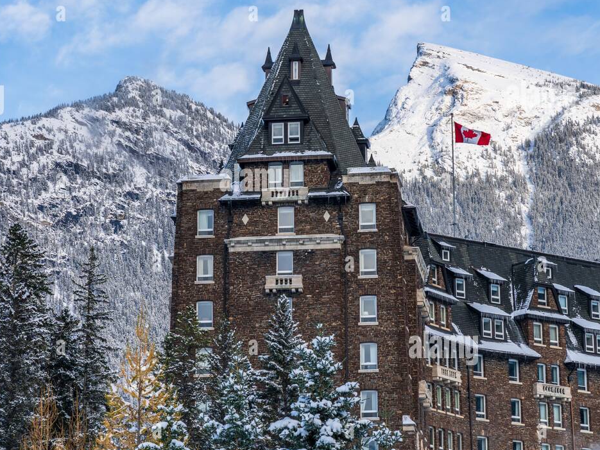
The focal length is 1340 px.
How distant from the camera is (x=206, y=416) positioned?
226 feet

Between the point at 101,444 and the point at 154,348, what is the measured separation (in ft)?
26.9

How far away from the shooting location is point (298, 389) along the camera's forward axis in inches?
2298

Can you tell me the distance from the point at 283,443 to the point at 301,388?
259 centimetres

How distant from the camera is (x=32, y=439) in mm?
75591

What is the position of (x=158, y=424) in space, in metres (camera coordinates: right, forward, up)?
(-6.48, 61.19, -9.10)

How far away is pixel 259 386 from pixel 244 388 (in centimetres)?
602

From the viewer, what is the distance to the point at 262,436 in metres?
65.5

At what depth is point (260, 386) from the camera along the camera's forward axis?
74.7 metres

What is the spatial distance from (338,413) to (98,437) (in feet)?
89.1

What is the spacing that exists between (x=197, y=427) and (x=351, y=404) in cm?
2486

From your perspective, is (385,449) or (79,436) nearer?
(385,449)

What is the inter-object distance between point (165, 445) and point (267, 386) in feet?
43.1

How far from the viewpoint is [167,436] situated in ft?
201

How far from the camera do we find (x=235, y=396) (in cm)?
6671

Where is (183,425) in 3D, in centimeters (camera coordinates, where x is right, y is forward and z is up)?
(-543, 6229, -935)

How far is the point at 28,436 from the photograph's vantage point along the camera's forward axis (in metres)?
79.2

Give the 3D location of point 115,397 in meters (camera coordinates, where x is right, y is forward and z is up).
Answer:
(-10.62, 76.85, -9.93)

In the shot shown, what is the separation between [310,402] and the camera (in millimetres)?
52775
